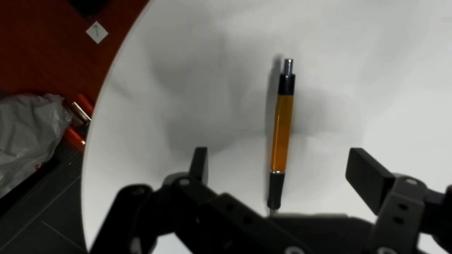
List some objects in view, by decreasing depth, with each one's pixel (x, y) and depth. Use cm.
orange cylindrical object: [70, 134]; 93.2 cm
white paper tag: [96, 31]; 83.0 cm
gray plastic bag: [32, 126]; 78.0 cm
orange pen: [283, 120]; 17.4 cm
orange cylindrical object: [284, 109]; 17.2 cm

